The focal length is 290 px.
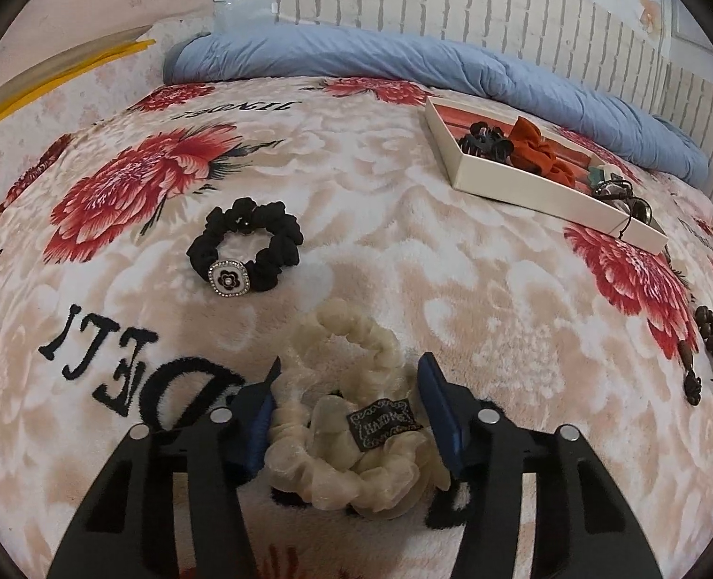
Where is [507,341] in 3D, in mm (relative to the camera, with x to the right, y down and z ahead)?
(82, 28, 141)

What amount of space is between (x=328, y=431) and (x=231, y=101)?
1.907 ft

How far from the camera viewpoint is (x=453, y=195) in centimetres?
22.0

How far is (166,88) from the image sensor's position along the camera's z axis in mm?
580

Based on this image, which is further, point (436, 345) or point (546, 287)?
point (546, 287)

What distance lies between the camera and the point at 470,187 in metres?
0.223

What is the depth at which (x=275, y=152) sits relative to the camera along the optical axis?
0.259 metres

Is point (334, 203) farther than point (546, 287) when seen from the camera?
Yes

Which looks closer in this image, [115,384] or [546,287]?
[115,384]

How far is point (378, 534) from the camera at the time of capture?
0.080 metres

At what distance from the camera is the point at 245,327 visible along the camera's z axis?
0.137 metres

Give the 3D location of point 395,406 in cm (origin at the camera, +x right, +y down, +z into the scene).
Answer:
(1.4, 4.2, 9.8)

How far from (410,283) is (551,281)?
110mm

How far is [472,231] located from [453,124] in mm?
276

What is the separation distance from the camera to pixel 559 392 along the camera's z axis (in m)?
0.120

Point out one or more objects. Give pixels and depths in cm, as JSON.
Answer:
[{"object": "orange scrunchie", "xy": [541, 149], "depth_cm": 24.3}]

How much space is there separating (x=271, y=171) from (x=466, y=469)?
250mm

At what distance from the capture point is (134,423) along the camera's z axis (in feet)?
0.305
